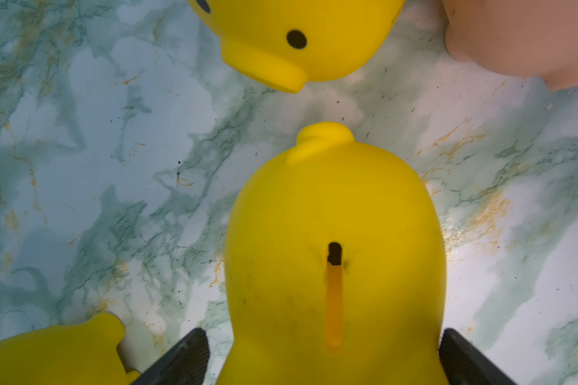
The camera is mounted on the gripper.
(1) You're trying to reach the pale pink plastic pig-shaped bank at (x=573, y=42). Move left or right?
Solution: right
(2) Lining up with the scuffed piggy bank at (x=288, y=44) — what's the left/right and up/down move for the gripper?
Solution: left by 1.1 cm; up by 9.7 cm
(3) What is the forward (approach-axis) distance from the jaw tips to the pale pink plastic pig-shaped bank at (x=573, y=42)?
Solution: 4.1 cm
(4) In gripper-forward terms, how far away is the scuffed piggy bank at (x=288, y=44) from the tips?
Solution: 4.3 cm
